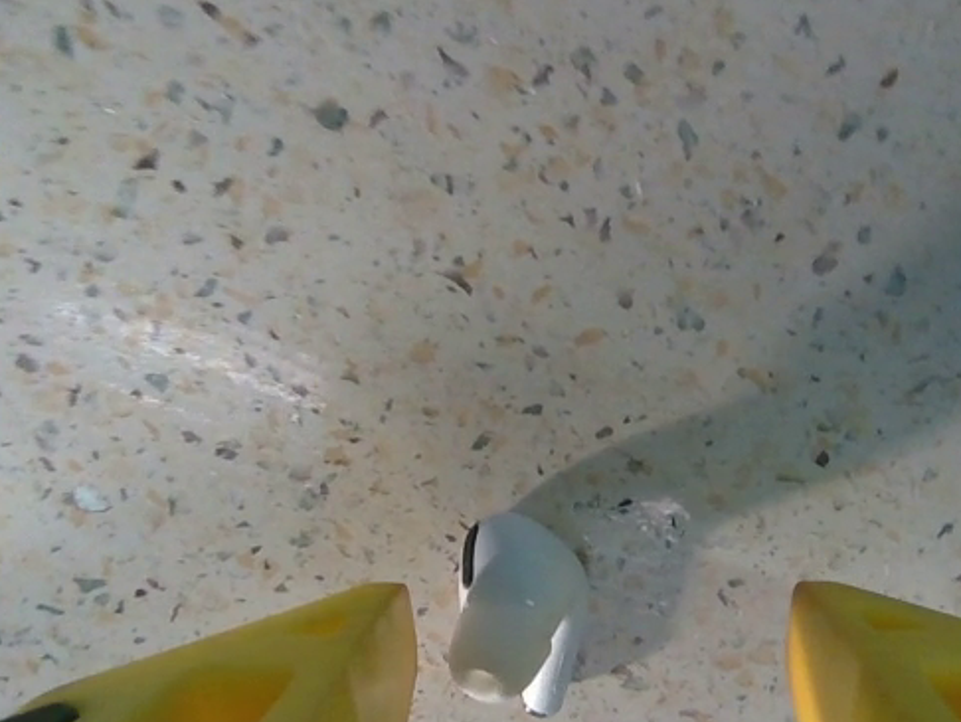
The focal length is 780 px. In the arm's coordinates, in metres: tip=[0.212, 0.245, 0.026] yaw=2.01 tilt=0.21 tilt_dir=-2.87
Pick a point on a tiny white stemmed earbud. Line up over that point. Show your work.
Tiny white stemmed earbud: at (523, 580)
Spot straight below the gripper: (596, 553)
Offset right in the image ≈ -0.009 m
Offset up in the image ≈ 0.001 m
Image right, in the arm's axes = (cos(yaw), sin(yaw)) = (cos(2.01), sin(2.01)) = (-0.425, 0.905)
Image up, in the arm's axes = (-sin(yaw), cos(yaw)) = (-0.905, -0.425)
Move = offset right * image right + offset up * image up = -0.009 * (-0.425, 0.905) + 0.001 * (-0.905, -0.425) = (0.003, -0.009) m
New position = tip + move = (0.212, 0.245) + (0.003, -0.009) = (0.215, 0.236) m
Length of the move = sqrt(0.003^2 + (-0.009)^2) = 0.009 m
Lined up before the move (within 0.02 m)? 0.009 < 0.02, so yes
